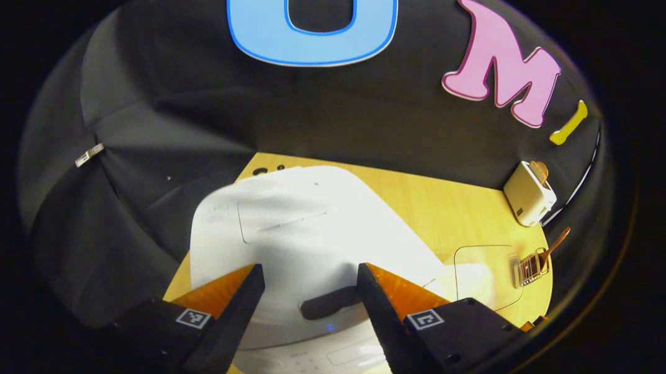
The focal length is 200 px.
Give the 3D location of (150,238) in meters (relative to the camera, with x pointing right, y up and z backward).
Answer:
(-0.635, -0.209, -0.457)

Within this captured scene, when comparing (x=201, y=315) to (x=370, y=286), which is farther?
(x=370, y=286)

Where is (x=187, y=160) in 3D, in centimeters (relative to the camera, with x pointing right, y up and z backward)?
(-46.1, 10.0, -50.8)

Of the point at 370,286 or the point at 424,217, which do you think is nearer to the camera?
the point at 370,286

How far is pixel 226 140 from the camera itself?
528mm

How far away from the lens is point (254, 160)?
593 mm

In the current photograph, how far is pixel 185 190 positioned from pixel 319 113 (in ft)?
1.78

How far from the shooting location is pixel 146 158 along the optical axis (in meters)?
0.40

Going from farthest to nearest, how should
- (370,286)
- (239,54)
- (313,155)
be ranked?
(313,155), (239,54), (370,286)

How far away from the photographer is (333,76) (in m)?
0.33

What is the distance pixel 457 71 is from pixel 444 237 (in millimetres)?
447

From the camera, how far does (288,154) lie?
23.68 inches

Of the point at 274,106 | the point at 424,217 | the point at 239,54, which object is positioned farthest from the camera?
the point at 424,217

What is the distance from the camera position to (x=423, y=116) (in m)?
0.40

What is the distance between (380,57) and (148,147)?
2.172ft

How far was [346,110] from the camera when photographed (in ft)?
1.34

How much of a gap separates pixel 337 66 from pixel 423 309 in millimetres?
404

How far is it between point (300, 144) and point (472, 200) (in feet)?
2.00

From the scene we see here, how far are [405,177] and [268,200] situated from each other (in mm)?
482

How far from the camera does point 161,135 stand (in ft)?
1.32

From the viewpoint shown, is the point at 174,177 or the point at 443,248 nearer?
the point at 443,248

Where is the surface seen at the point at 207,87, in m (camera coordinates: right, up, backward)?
(-0.280, 0.263, -0.336)

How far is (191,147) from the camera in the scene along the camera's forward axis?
0.49 meters
